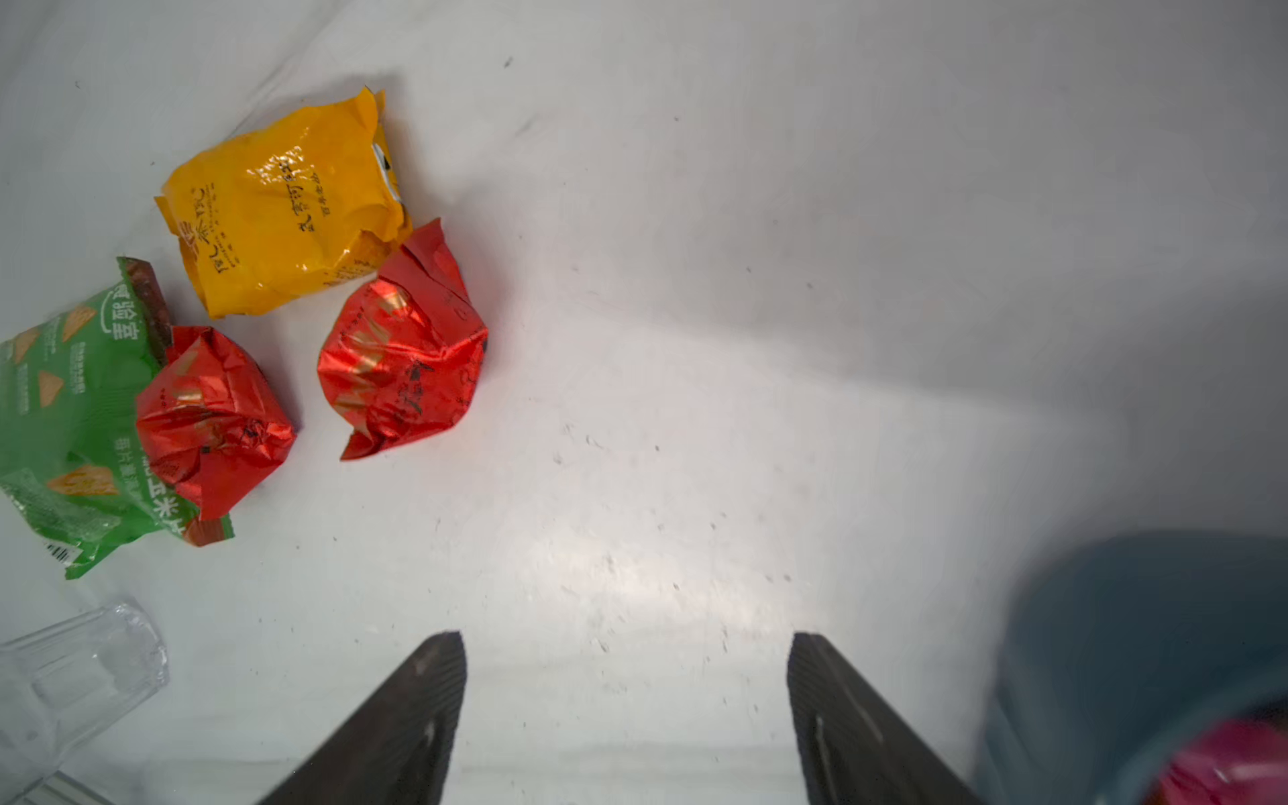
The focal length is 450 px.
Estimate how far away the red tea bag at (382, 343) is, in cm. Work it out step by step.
True span ≈ 5.7 cm
Endpoints: (318, 364), (476, 313)
Apparent span = √((476 - 318)² + (364 - 313)²) = 166 px
Depth = focal length × true span / apparent span = 450 × 5.7 / 166 = 15.5 cm
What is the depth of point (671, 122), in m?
0.15
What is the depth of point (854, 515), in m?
0.16
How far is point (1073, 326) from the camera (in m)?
0.13
